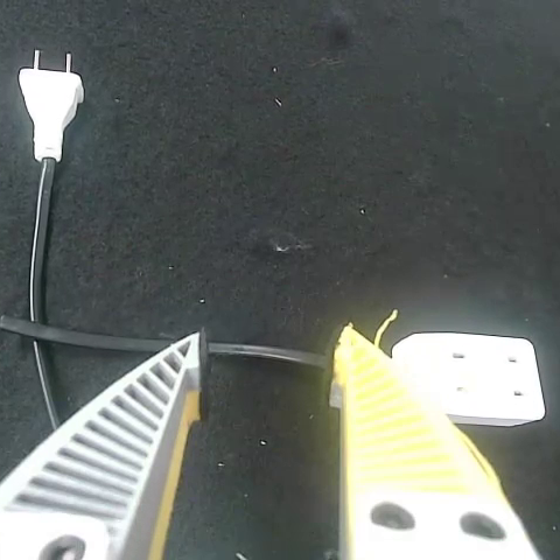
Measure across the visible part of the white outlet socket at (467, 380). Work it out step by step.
Real size ≈ 3.2 cm
Endpoints: (466, 423), (470, 333)
Size in the image = √((470 − 466)² + (423 − 333)²) = 90 px
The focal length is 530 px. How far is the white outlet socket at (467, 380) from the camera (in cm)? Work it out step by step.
Distance = focal length × real size / size in the image = 530 × 3.2 / 90 = 18.8 cm
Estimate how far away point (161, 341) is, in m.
0.188
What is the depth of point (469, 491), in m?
0.081
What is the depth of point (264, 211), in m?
0.223
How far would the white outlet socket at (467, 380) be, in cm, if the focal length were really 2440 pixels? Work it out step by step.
Distance = focal length × real size / size in the image = 2440 × 3.2 / 90 = 86.8 cm
